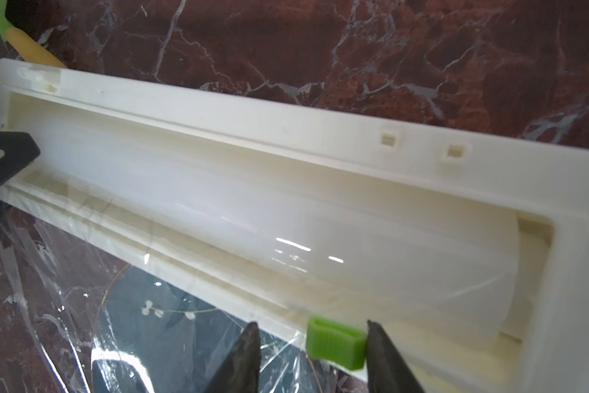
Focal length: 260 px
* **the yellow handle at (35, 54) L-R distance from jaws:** 26.8 cm left
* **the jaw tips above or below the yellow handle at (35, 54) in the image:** below
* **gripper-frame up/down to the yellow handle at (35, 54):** 7.9 cm up
